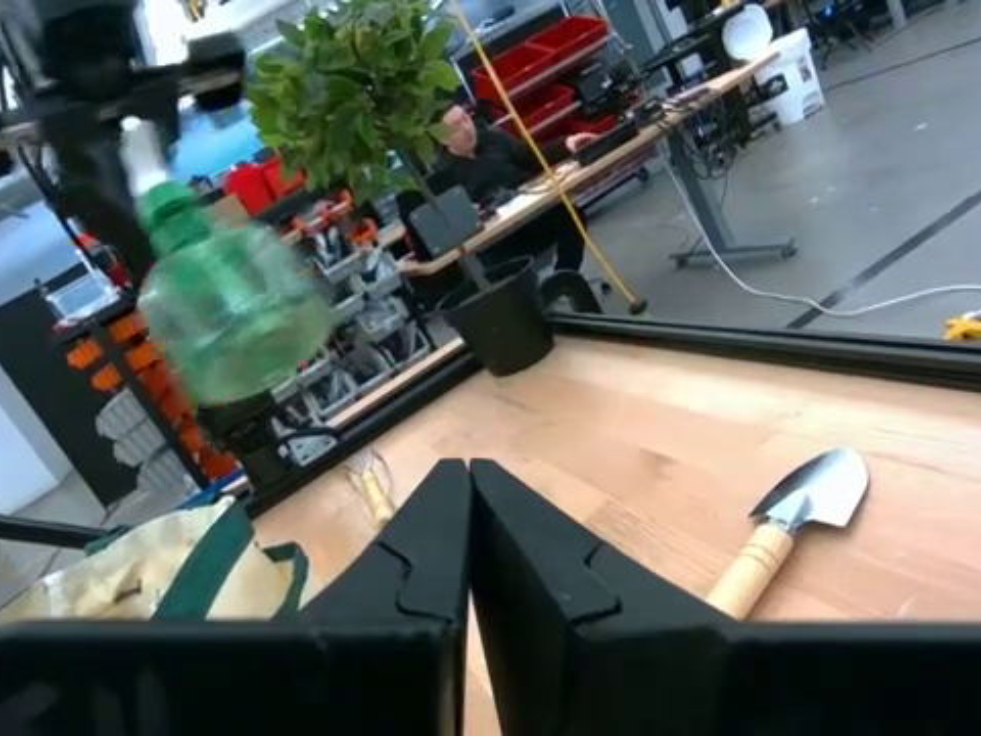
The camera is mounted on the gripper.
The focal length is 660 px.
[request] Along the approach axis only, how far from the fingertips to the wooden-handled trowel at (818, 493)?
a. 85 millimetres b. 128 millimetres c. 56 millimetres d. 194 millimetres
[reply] d. 194 millimetres
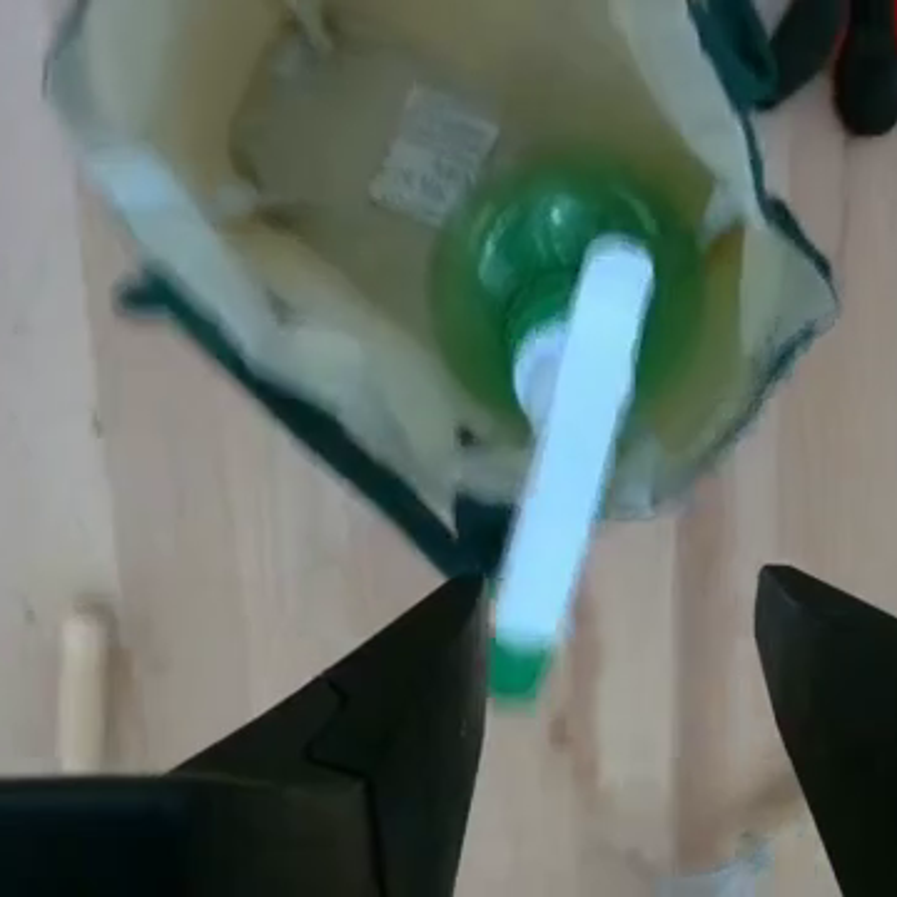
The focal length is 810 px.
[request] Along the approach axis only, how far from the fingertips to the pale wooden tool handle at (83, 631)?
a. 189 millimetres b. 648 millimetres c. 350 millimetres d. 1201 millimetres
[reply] a. 189 millimetres
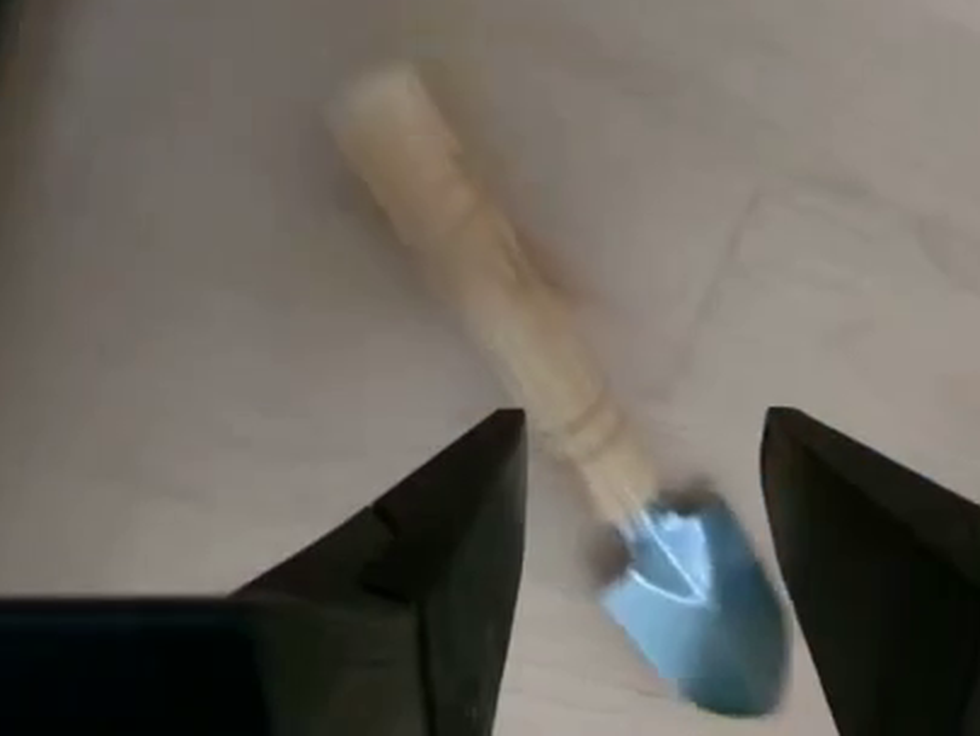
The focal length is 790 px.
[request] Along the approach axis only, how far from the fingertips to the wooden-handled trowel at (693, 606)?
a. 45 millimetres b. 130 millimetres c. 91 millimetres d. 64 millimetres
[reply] a. 45 millimetres
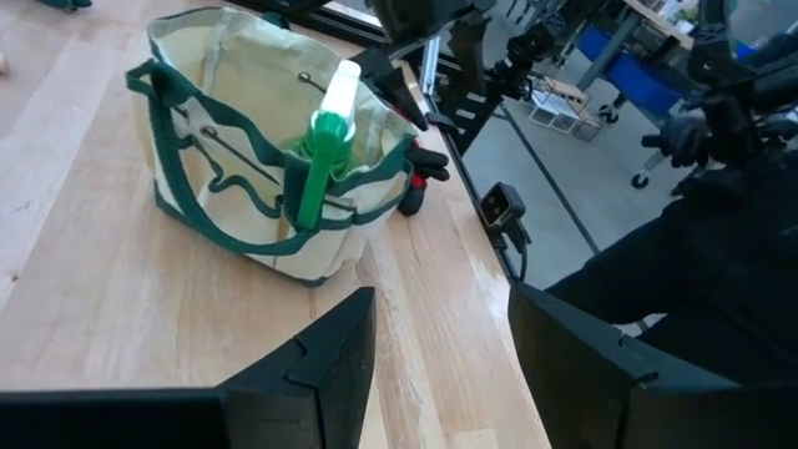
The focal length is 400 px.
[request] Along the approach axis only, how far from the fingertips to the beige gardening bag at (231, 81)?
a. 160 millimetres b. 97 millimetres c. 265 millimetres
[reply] c. 265 millimetres
